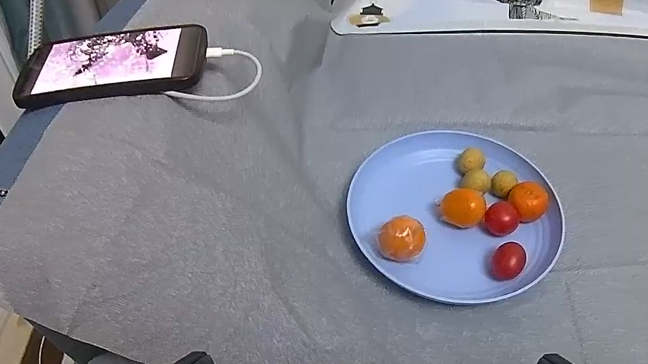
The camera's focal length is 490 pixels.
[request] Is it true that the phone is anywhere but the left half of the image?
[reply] No.
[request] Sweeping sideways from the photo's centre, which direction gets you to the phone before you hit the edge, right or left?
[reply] Left.
